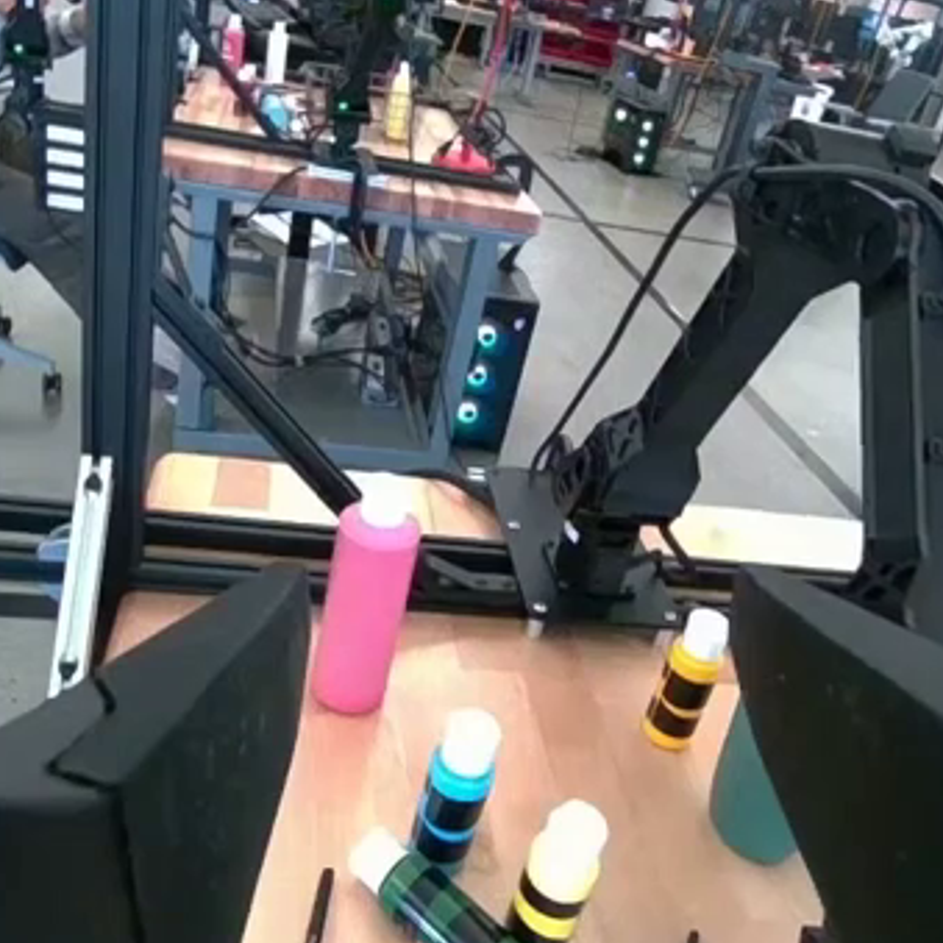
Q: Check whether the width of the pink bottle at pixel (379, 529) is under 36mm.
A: No.
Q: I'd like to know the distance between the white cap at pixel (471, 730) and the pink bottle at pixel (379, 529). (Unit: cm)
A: About 12.6cm.
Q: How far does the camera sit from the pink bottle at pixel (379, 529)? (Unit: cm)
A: About 52.1cm.
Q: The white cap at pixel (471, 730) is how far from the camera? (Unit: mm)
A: About 456mm.
